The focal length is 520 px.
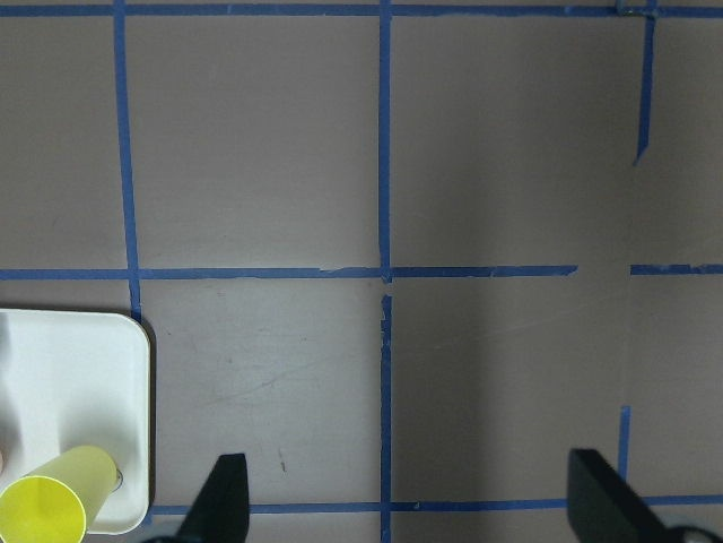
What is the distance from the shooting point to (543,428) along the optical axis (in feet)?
1.735

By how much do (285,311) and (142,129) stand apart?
0.215 m

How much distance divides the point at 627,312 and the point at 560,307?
0.067 meters

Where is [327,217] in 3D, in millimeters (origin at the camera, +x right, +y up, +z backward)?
(-36, 53, -499)

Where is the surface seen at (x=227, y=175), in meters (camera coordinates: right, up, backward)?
(-0.129, 0.092, -0.493)

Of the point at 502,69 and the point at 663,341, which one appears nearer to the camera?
the point at 502,69

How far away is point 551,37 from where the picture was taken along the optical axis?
48.3 cm

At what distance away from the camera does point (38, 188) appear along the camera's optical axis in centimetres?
49.0

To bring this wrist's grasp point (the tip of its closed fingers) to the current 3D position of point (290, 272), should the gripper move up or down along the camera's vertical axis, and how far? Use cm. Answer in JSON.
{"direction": "up", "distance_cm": 5.9}

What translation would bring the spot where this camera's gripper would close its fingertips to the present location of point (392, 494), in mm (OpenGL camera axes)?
(16, -168, -373)

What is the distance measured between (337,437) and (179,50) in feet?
1.302

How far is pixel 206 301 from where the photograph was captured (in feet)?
1.661

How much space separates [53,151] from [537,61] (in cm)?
45.7

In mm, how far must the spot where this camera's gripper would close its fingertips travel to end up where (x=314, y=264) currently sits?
356

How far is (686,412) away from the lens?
1.740 ft

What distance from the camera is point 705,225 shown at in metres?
0.508

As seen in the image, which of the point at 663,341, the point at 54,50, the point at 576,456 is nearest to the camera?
the point at 576,456

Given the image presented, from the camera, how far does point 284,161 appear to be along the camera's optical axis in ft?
1.614

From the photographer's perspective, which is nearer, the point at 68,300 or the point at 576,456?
the point at 576,456

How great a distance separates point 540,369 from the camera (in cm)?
52.1

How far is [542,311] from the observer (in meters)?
0.514

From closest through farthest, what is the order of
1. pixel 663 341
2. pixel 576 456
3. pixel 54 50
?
pixel 576 456 → pixel 54 50 → pixel 663 341

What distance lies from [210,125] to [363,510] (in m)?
0.408

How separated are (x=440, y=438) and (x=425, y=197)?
241 millimetres

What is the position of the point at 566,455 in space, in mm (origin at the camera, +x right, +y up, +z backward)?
(205, -185, -533)

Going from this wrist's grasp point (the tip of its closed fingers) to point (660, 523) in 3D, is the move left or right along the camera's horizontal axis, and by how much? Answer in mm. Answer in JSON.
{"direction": "right", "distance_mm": 51}
